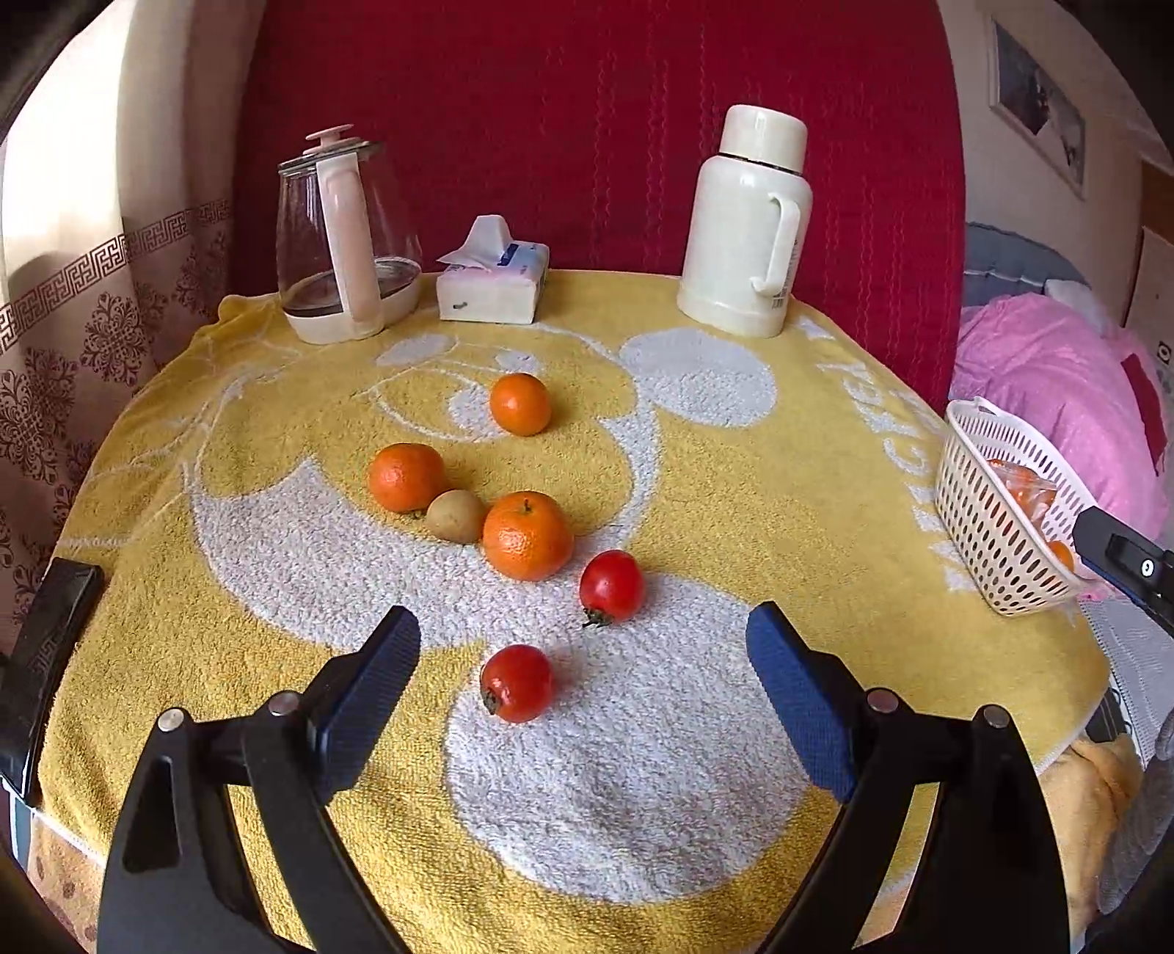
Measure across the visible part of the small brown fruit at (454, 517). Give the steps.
Real span ≈ 2.5 cm
Edge pixels: (449, 541), (461, 489)
Span in pixels = √((461 − 449)² + (541 − 489)²) = 53 px
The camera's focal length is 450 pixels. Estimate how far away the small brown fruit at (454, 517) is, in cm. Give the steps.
Distance from the camera = focal length × real span ÷ span in pixels = 450 × 2.5 ÷ 53 = 21.2 cm
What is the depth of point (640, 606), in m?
0.183
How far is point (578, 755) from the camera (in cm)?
14.4
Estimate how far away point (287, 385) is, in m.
0.298
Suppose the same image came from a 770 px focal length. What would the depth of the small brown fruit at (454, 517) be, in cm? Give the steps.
Distance from the camera = focal length × real span ÷ span in pixels = 770 × 2.5 ÷ 53 = 36.3 cm
